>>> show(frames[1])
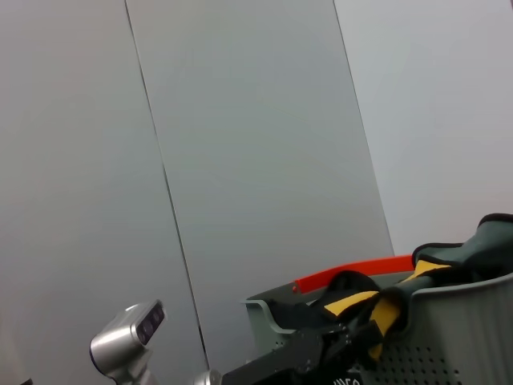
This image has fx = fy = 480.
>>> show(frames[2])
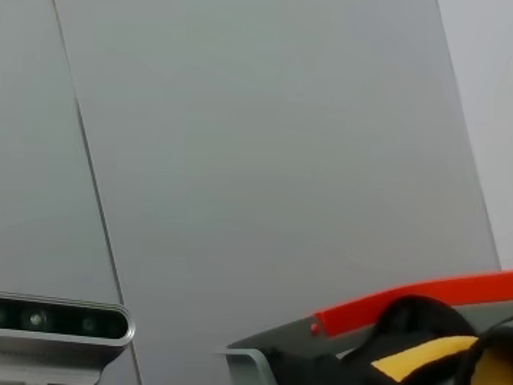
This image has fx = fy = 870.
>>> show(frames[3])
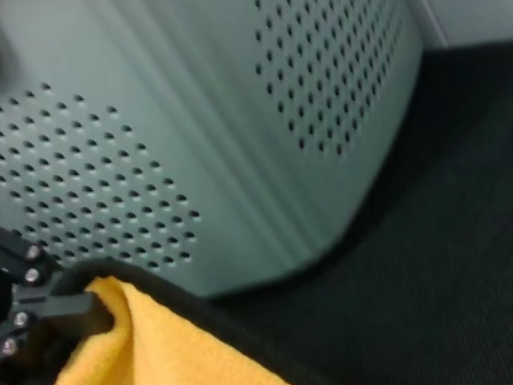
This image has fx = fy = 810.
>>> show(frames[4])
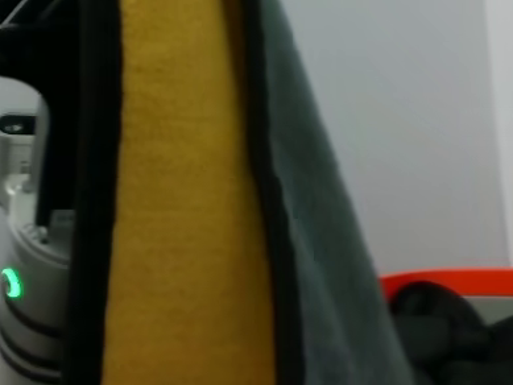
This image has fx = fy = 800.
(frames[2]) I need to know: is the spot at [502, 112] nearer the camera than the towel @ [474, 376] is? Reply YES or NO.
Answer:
NO
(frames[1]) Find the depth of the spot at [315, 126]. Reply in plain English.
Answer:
The spot at [315, 126] sits about 889 mm away.
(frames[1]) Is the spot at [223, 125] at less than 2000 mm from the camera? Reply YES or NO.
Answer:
YES
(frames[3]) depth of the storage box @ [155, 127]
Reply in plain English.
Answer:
340 mm.
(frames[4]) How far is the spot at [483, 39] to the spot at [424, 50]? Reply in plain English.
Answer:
Estimated: 72 mm.
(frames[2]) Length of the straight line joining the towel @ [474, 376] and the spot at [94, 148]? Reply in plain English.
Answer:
I get 456 mm.
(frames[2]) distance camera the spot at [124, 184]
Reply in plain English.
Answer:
789 mm.
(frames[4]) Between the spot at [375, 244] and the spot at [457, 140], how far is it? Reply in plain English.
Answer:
Approximately 145 mm.
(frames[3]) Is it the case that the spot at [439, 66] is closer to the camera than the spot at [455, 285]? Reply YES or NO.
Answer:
NO
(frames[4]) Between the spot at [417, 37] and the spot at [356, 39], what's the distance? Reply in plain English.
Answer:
Close to 70 mm.
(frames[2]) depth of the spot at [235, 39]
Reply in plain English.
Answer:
Close to 830 mm.
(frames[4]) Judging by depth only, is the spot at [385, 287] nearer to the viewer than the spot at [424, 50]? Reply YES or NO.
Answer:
YES
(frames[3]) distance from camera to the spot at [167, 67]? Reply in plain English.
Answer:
Estimated at 324 mm.
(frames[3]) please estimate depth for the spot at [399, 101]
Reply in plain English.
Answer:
The camera is 453 mm from the spot at [399, 101].
